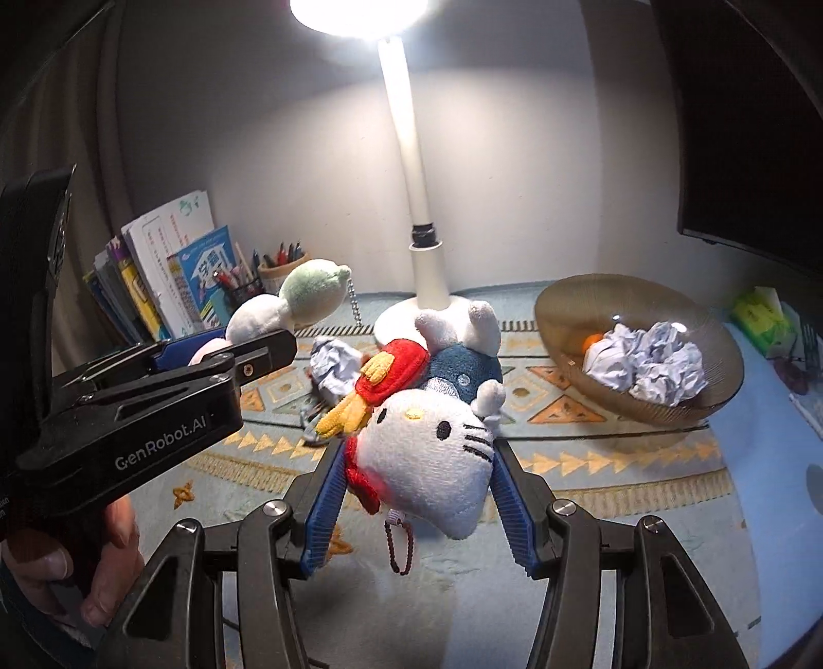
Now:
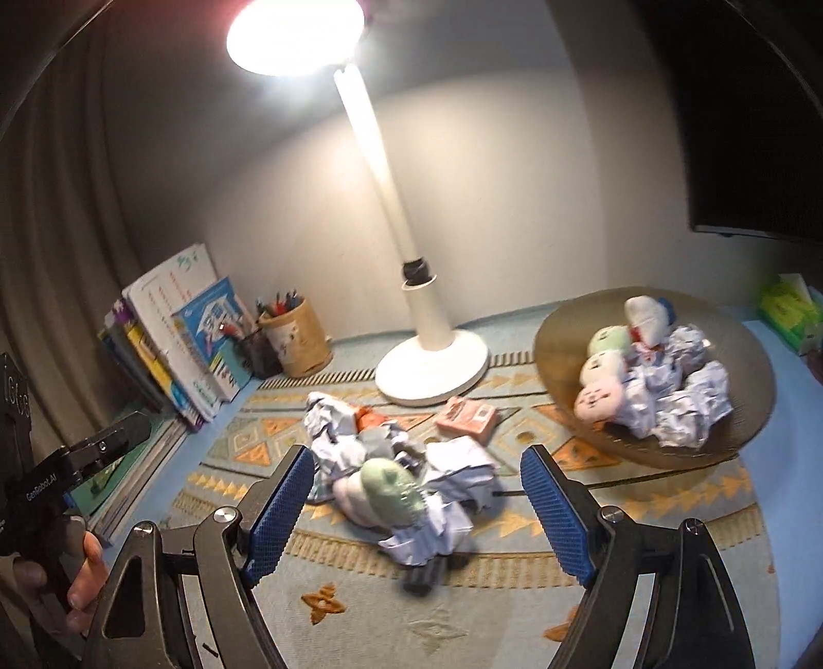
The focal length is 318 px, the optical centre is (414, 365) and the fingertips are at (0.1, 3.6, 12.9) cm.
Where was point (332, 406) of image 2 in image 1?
[341, 348]
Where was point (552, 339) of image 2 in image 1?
[548, 310]
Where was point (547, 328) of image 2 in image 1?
[543, 300]
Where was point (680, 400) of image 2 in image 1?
[655, 367]
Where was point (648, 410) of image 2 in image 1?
[627, 376]
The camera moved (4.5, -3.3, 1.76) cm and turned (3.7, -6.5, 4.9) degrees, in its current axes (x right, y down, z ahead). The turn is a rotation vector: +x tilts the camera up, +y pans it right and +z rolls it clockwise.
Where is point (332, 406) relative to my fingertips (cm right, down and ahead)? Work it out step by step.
Same point in image 1: (341, 348)
Lens distortion: small
Corrected for the turn = (341, 348) rotated by (-3.7, 6.5, -4.9) degrees = (378, 373)
Disparity in x = 378 − 332 = 46 px
Pixels from centre = 378 − 414 = -36 px
Depth = (focal length × move right − pixels from centre × move ahead) / disparity = (318 × 4.5 − (-36) × 1.76) / 46 = (1431 − (-63.36)) / 46 = 1494.36 / 46 = 32.5 cm
Right of the camera ≈ -8.6 cm
Down from the camera ≈ 4.4 cm
From the fingertips = (right, down, depth) − fingertips = (-8.6, 4.4, 32.5) − (0.1, 3.6, 12.9) = (-8.7, 0.8, 19.6) cm
Between the fingers? no
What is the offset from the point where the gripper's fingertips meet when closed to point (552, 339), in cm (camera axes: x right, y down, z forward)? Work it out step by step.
Same point in image 1: (548, 310)
Lens distortion: small
Corrected for the turn = (548, 310) rotated by (-3.7, 6.5, -4.9) degrees = (586, 315)
Disparity in x = 586 − 552 = 34 px
Pixels from centre = 586 − 414 = 172 px
Depth = (focal length × move right − pixels from centre × move ahead) / disparity = (318 × 4.5 − 172 × 1.76) / 34 = (1431 − 302.72) / 34 = 1128.28 / 34 = 33.2 cm
Right of the camera ≈ 15.5 cm
Down from the camera ≈ -2.8 cm
From the fingertips = (right, down, depth) − fingertips = (15.5, -2.8, 33.2) − (0.1, 3.6, 12.9) = (15.4, -6.4, 20.3) cm
Between the fingers? no
